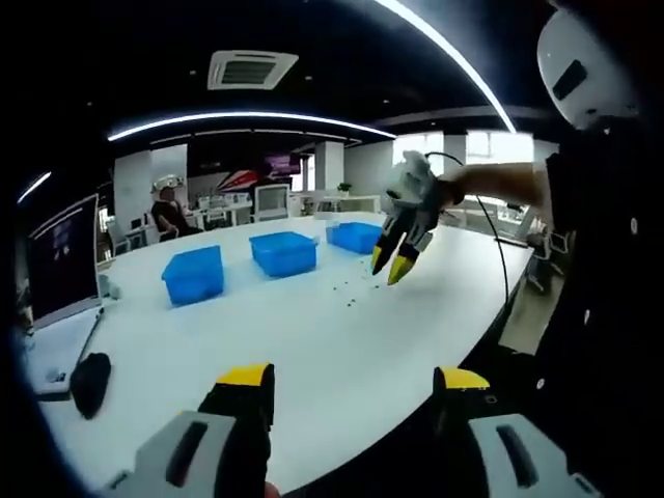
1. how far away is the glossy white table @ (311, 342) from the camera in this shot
23.4 cm
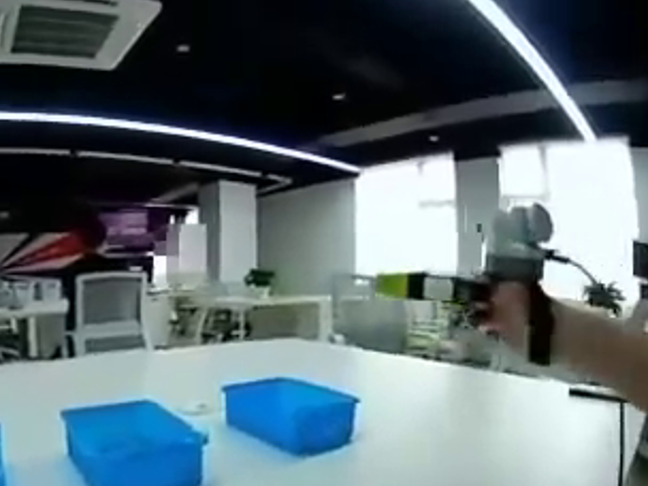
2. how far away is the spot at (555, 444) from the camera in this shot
52.5 cm
